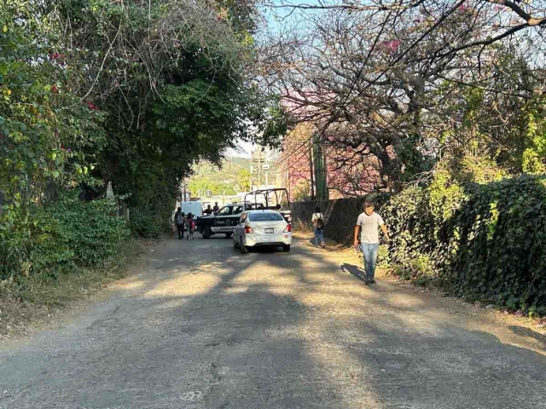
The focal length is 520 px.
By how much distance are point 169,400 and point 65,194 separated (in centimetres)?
823

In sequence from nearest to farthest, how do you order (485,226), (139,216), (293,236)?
1. (485,226)
2. (139,216)
3. (293,236)

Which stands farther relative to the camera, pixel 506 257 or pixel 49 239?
pixel 49 239

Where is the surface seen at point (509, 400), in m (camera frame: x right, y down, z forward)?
(2.01, 1.67, 4.42)

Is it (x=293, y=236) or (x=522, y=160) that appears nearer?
(x=522, y=160)

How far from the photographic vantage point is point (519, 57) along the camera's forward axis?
12.5m

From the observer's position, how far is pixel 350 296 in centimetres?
966

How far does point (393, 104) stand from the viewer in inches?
634

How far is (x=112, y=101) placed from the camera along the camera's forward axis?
13.6 metres

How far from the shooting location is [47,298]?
8656 mm

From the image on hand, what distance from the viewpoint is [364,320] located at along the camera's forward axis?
7.57 m

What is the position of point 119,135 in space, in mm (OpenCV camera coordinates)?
(-4346, -1973, 14773)

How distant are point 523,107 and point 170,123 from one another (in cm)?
885

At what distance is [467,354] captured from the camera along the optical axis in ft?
19.1

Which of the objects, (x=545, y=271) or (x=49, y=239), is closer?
(x=545, y=271)

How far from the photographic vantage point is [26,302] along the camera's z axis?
821 cm

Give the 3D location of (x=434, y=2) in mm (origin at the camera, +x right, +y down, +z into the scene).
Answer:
(3130, -3923, 10078)

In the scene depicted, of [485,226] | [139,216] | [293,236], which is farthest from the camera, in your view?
[293,236]

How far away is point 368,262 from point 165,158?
8.64 meters

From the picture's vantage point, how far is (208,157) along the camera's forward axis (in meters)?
21.6

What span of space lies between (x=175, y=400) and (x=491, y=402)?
269 cm

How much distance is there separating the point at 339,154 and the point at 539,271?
567 inches

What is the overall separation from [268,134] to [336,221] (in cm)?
735
